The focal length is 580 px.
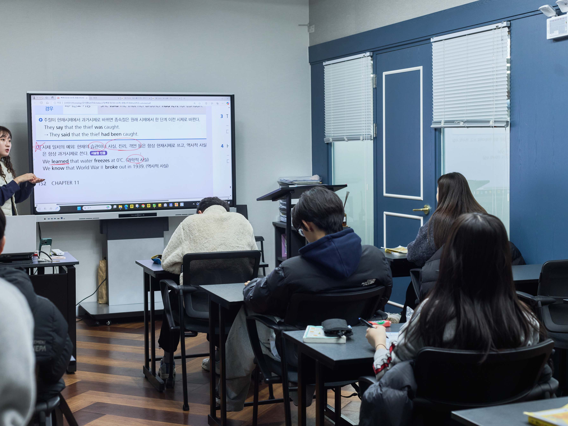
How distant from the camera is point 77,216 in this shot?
16.0ft

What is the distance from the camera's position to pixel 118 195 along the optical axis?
16.4 feet

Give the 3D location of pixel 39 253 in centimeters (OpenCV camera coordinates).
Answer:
(-158, 26, 373)

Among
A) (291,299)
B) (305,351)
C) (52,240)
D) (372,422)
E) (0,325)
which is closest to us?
(0,325)

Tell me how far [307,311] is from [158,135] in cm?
329

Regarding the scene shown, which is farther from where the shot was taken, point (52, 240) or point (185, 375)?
point (52, 240)

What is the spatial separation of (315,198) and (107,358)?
7.74ft

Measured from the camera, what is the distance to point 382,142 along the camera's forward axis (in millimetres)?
4994

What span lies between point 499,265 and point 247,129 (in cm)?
447

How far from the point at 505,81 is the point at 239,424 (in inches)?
105

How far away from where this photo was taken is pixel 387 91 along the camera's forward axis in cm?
489

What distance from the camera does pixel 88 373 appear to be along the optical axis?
12.1 ft

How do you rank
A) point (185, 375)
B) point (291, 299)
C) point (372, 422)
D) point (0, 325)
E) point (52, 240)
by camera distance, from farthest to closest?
point (52, 240) → point (185, 375) → point (291, 299) → point (372, 422) → point (0, 325)

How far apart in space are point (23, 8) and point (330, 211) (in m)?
3.85

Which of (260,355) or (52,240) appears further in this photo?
(52,240)

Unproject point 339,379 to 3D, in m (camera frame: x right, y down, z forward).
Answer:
(0.20, 0.61, 2.13)

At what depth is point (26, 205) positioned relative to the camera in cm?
492

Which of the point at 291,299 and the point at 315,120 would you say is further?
the point at 315,120

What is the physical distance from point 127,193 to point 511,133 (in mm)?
3118

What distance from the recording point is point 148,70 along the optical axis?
5347mm

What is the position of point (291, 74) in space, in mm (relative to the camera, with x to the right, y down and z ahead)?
(72, -1409, 5936)

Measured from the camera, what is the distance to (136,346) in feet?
14.2

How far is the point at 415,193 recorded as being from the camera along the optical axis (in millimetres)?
4639
